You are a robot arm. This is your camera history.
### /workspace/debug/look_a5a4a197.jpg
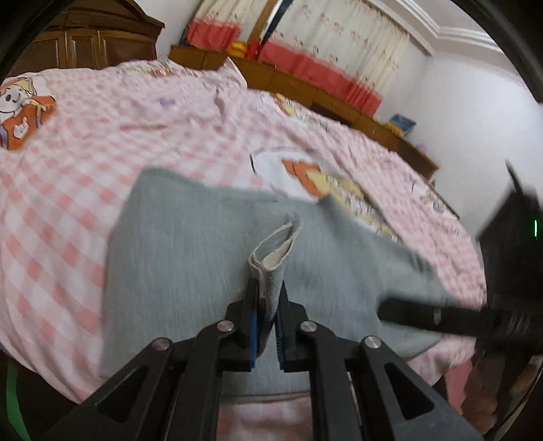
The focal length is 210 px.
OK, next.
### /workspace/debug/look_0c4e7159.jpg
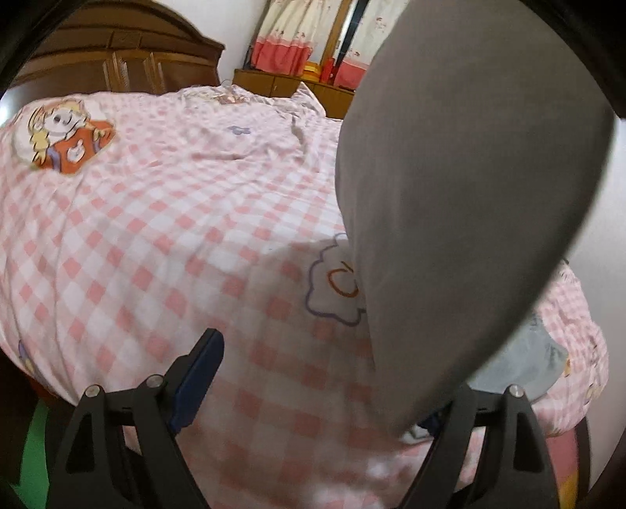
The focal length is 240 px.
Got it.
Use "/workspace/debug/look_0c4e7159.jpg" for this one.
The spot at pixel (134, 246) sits 6.4 inches from the camera.
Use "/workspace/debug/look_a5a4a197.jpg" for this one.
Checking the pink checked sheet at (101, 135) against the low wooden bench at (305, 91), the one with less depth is the pink checked sheet.
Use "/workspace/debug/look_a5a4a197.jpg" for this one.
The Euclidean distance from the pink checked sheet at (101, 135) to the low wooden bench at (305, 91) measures 88.7 inches.
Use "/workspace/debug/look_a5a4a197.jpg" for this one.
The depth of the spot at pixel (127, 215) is 6.0 inches.
